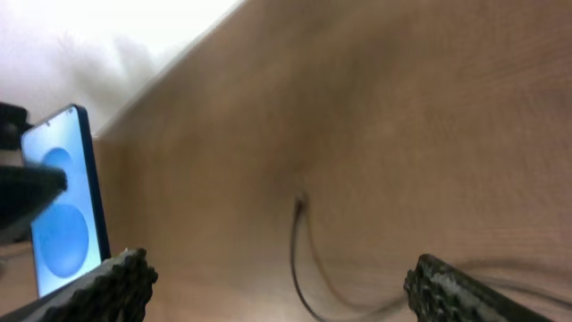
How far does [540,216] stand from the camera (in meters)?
0.204

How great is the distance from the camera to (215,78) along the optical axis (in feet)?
1.594

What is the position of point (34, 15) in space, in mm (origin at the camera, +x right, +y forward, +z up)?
(-353, 409, 205)

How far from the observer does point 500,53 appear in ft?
0.727

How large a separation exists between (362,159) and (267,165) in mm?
142

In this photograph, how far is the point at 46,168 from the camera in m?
0.230

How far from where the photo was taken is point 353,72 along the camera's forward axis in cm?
30.9

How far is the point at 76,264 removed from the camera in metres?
0.215

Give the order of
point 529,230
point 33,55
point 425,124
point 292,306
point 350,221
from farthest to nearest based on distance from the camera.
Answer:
point 33,55 → point 292,306 → point 350,221 → point 425,124 → point 529,230

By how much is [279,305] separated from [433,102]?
0.303m

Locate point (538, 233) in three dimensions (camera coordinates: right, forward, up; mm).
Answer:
(182, 205, -53)

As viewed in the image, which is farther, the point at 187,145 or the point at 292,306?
the point at 187,145

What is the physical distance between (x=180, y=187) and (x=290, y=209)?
0.946ft

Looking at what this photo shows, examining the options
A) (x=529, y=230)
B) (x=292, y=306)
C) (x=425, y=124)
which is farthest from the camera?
(x=292, y=306)

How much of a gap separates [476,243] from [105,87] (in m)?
0.723

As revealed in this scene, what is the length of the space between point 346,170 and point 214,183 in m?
0.252

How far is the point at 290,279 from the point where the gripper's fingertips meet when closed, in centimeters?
29.5

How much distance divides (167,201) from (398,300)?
1.571 feet

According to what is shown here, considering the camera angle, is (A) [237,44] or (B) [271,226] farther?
(A) [237,44]

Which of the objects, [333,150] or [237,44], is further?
[237,44]

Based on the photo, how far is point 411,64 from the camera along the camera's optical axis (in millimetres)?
267

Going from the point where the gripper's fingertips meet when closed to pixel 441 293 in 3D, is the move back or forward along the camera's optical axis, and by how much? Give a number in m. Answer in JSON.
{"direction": "back", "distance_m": 0.017}

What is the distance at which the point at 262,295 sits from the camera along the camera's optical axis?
15.76 inches

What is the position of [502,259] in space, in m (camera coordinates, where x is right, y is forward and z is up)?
(0.167, 0.218, -0.076)

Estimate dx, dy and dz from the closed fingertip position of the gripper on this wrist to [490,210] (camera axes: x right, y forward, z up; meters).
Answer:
(0.161, 0.129, -0.005)

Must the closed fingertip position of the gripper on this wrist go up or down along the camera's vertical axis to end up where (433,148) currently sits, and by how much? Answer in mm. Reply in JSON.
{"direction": "up", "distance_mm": 45}

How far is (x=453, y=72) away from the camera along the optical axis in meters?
0.243
